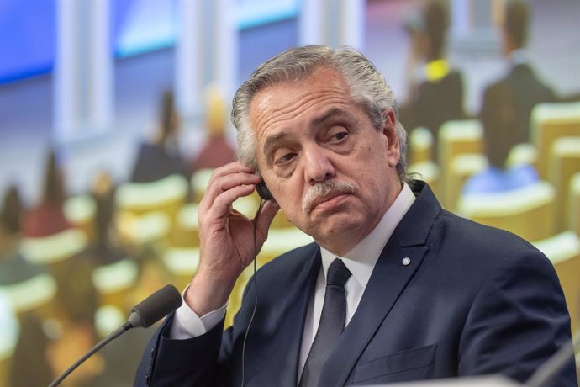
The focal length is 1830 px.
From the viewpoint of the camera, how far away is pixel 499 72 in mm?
7129

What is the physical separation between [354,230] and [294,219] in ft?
0.63

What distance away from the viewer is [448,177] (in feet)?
24.0

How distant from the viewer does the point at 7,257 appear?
27.1 ft

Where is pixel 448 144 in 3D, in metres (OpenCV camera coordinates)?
(0.63, -0.20, 7.29)

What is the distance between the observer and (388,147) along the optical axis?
445 centimetres

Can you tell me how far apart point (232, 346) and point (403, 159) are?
2.15 ft

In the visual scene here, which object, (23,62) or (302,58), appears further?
(23,62)

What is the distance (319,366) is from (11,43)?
4.73 meters

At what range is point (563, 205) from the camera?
22.8 feet

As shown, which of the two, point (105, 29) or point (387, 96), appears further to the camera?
point (105, 29)

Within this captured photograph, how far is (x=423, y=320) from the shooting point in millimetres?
3914

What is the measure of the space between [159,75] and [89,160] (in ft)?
1.63

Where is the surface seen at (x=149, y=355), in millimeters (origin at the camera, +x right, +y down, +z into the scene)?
(-350, 402, 4559)

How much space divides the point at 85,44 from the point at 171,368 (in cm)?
406

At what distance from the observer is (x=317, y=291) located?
15.0 ft

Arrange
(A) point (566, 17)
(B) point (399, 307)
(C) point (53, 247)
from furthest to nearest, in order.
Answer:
(C) point (53, 247), (A) point (566, 17), (B) point (399, 307)

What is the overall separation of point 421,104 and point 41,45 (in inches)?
78.8

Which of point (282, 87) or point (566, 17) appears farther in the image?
point (566, 17)

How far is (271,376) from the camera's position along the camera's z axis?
171 inches

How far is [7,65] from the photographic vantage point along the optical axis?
28.0ft

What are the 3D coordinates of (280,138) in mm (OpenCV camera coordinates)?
(-22, -128, 4266)

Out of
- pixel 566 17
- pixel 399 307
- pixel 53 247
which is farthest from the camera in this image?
pixel 53 247
